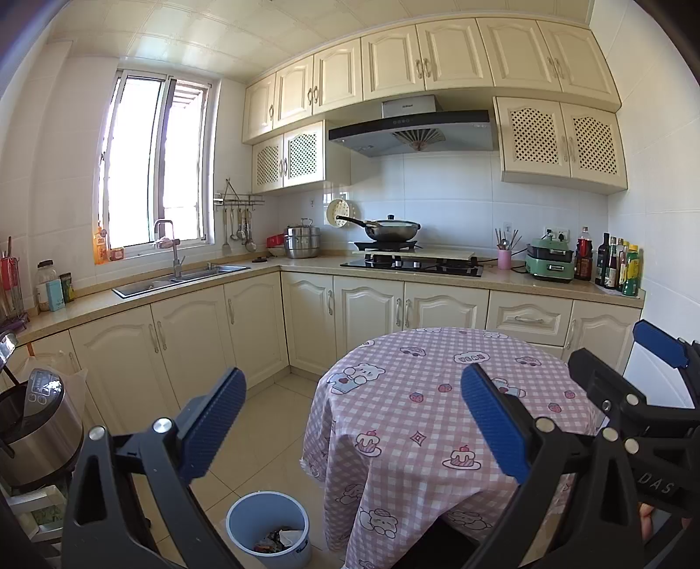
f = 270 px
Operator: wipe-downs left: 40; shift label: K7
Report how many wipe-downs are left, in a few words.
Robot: 40 wipe-downs left
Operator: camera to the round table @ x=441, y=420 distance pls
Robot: Approximately 0.40 m
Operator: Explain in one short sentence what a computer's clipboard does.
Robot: It temporarily holds copied or cut content so that it can be pasted elsewhere.
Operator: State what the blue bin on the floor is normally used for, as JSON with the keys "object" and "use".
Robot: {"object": "blue bin", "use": "holding rubbish"}
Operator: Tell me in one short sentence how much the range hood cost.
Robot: I can't tell the range hood's price from a photo.
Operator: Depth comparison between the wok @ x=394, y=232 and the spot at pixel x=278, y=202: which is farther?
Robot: The spot at pixel x=278, y=202
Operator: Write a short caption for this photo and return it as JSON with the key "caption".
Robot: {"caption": "A bright kitchen with cream cabinets and a table covered in a checked cloth"}
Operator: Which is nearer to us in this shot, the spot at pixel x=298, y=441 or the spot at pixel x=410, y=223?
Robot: The spot at pixel x=298, y=441
